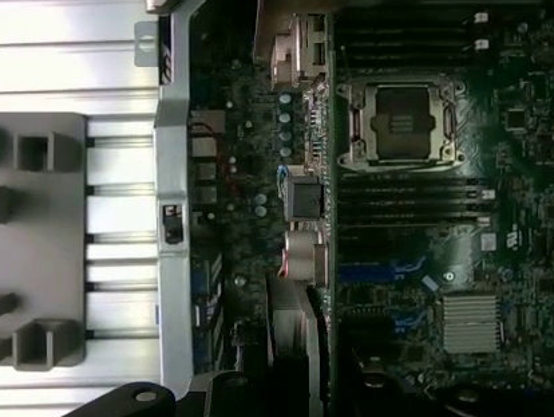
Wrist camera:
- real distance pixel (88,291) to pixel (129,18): 23 cm
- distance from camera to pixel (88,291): 44 cm
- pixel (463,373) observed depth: 42 cm
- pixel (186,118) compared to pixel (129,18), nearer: pixel (186,118)
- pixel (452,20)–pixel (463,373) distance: 28 cm
